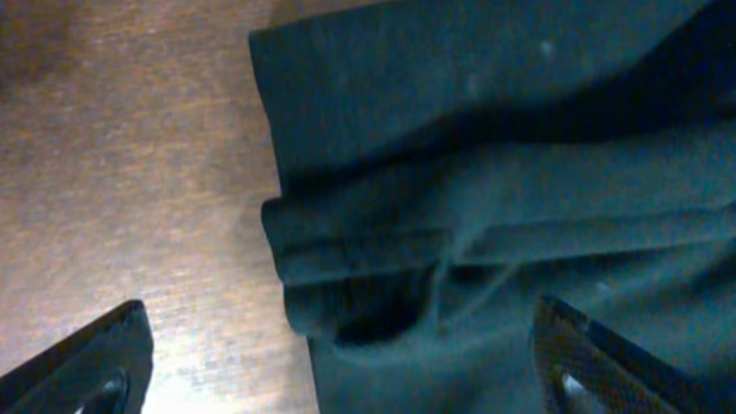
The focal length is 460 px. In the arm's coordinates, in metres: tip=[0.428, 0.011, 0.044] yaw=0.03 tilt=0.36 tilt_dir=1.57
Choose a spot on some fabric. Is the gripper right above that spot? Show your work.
Fabric: pixel (532, 123)
Spot straight below the gripper: (340, 277)
Offset right in the picture ≈ 0.056 m
Offset up in the picture ≈ 0.041 m
Picture right, in the arm's axes = (cos(yaw), sin(yaw)) = (cos(0.03), sin(0.03)) = (1.000, 0.030)
Picture up, in the arm's axes = (-sin(yaw), cos(yaw)) = (-0.030, 1.000)
Move = offset right × picture right + offset up × picture up = 0.056 × (1.000, 0.030) + 0.041 × (-0.030, 1.000) = (0.055, 0.043) m
Target = tip + move = (0.428, 0.011) + (0.055, 0.043) = (0.483, 0.054) m
Length of the move = √(0.055² + 0.043²) = 0.070 m
Lined up (within 0.02 m)? 0.070 ≥ 0.02, so no
